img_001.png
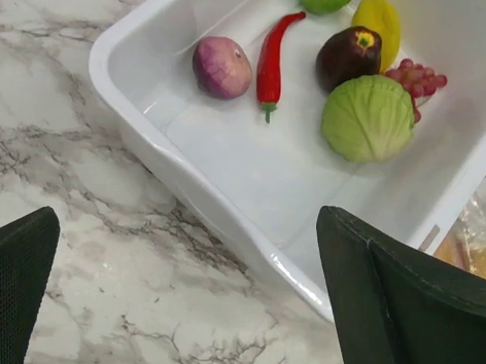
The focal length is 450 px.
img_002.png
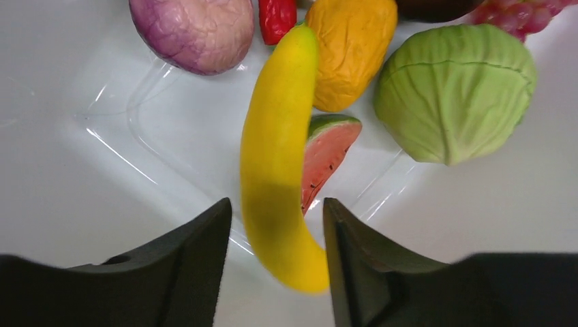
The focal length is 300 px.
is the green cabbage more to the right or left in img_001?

Right.

